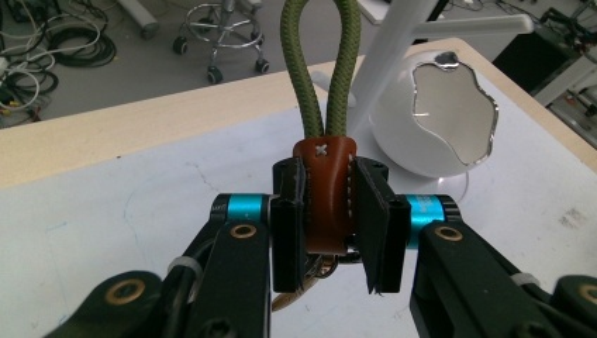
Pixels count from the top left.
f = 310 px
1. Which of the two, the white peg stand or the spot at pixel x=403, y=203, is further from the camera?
The white peg stand.
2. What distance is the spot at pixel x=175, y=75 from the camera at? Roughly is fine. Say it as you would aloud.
One hundred twenty-eight centimetres.
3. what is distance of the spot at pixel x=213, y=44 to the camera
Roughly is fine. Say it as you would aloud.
One hundred forty-three centimetres.
